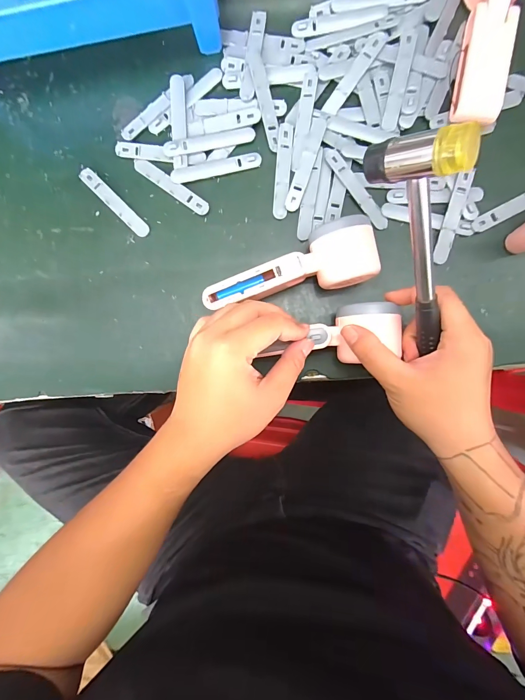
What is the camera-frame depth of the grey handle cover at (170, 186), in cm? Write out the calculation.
Edge pixels: (134, 160), (208, 212)
Actual size across the view ≈ 9.6 cm
Size in pixels = √((208 − 134)² + (212 − 160)²) = 90 px
Focal length ≈ 330 px
Distance = focal length × actual size ÷ size in pixels = 330 × 9.6 ÷ 90 = 35.2 cm
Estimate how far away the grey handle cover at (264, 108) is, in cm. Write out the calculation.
Edge pixels: (252, 52), (277, 150)
Actual size across the view ≈ 10.3 cm
Size in pixels = √((277 − 252)² + (150 − 52)²) = 101 px
Distance = focal length × actual size ÷ size in pixels = 330 × 10.3 ÷ 101 = 33.7 cm
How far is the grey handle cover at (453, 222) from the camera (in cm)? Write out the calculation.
Edge pixels: (466, 173), (438, 264)
Actual size across the view ≈ 9.6 cm
Size in pixels = √((466 − 438)² + (264 − 173)²) = 95 px
Distance = focal length × actual size ÷ size in pixels = 330 × 9.6 ÷ 95 = 33.3 cm
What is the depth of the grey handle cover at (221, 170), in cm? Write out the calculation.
Edge pixels: (170, 177), (261, 158)
Actual size across the view ≈ 9.7 cm
Size in pixels = √((261 − 170)² + (177 − 158)²) = 93 px
Distance = focal length × actual size ÷ size in pixels = 330 × 9.7 ÷ 93 = 34.4 cm
